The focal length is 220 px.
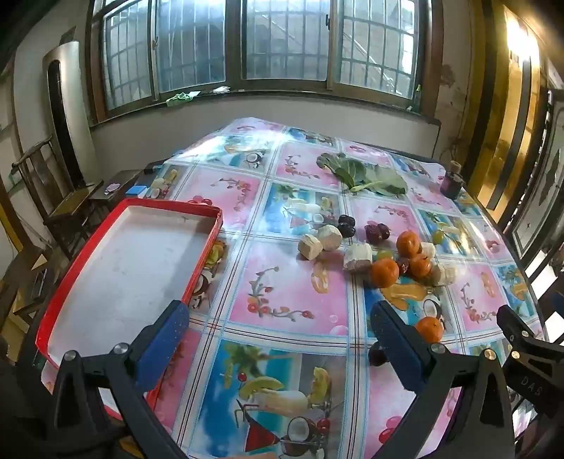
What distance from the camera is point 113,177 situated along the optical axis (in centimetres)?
113.5

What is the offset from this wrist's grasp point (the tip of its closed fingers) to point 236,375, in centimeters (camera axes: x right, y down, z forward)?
(-4.0, 9.1, 4.0)

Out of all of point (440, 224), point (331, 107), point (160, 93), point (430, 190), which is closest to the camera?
point (440, 224)

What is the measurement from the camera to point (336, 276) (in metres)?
0.259

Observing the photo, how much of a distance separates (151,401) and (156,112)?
5.430 ft

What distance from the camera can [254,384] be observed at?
0.165 m

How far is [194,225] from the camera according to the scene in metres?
0.313

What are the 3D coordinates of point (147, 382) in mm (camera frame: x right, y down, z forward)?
(-53, 57, 61)

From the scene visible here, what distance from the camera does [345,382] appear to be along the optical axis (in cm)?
16.4

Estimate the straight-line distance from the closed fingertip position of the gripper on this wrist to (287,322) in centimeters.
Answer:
9.9

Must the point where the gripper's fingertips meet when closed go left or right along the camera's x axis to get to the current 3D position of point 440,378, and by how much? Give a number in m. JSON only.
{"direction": "right", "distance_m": 0.056}

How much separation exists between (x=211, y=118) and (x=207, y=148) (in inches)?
39.75

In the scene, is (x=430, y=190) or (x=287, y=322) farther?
(x=430, y=190)

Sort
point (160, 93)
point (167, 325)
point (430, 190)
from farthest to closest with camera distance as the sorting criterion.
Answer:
1. point (160, 93)
2. point (430, 190)
3. point (167, 325)

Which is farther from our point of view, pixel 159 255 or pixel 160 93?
pixel 160 93

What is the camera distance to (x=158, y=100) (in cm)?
119.2

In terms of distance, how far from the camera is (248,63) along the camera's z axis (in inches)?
42.89

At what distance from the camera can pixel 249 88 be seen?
1164 mm

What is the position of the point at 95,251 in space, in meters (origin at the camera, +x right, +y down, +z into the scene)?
(-0.290, 0.019, 0.252)

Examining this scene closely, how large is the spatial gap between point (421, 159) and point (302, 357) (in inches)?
29.03

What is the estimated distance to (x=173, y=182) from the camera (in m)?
0.366

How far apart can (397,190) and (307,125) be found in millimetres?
989

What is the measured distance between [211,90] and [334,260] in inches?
57.16

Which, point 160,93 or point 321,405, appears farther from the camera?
point 160,93

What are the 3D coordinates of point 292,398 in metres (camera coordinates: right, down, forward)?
(0.012, 0.141, 0.155)

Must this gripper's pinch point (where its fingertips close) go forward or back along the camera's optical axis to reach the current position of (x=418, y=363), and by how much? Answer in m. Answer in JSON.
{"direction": "back", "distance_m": 0.070}

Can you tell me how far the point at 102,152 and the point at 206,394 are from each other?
2106 millimetres
